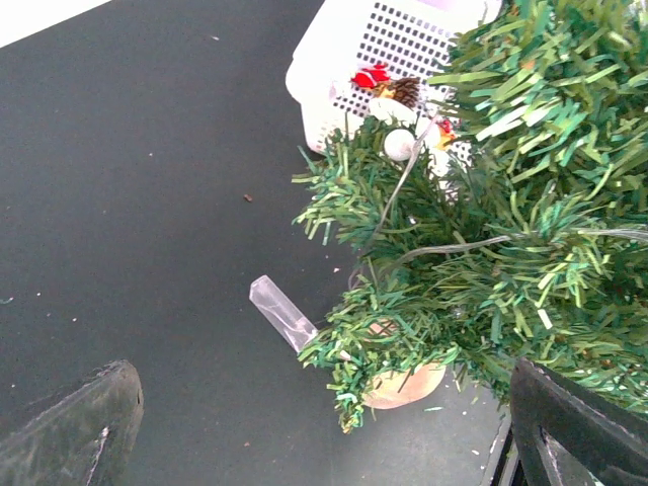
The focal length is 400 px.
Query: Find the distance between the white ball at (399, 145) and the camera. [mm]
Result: 200 mm.
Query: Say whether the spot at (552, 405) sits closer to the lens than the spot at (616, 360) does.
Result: Yes.
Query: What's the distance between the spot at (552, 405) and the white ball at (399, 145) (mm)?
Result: 148 mm.
